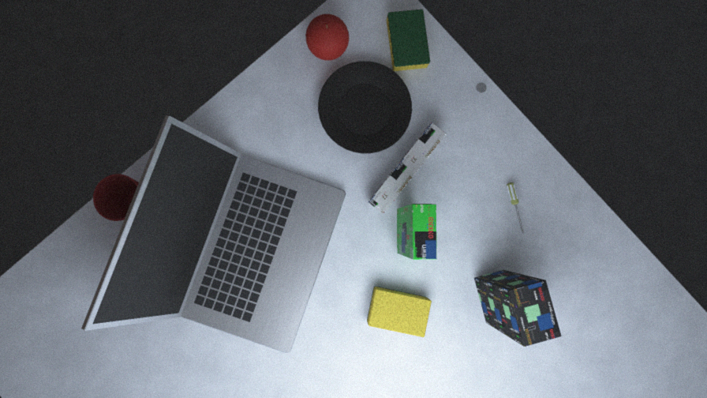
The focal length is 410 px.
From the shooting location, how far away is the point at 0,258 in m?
1.55

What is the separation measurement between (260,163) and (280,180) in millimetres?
51

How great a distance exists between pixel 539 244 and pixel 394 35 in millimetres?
505

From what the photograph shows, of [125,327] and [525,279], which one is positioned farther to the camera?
[125,327]

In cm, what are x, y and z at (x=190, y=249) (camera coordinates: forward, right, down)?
(73.7, -29.4, 9.0)

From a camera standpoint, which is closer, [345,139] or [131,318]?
[131,318]

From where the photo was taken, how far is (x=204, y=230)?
0.76m

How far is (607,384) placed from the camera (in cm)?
80.6

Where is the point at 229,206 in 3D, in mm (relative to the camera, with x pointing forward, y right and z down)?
(787, -239, 14)

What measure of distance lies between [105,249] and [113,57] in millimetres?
1175

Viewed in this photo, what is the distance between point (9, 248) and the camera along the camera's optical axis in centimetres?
155.8

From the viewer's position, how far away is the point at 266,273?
2.558 ft

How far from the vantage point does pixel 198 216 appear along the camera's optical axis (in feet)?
2.40

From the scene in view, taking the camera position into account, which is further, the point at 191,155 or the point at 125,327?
the point at 125,327

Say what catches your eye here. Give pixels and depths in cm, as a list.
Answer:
- screwdriver (514,199): 80.9 cm
- box (407,167): 77.4 cm
- sponge (398,311): 76.4 cm
- cup (114,196): 75.1 cm

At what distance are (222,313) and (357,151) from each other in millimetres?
401

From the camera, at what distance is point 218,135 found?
0.81 metres

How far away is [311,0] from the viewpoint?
168.0 cm
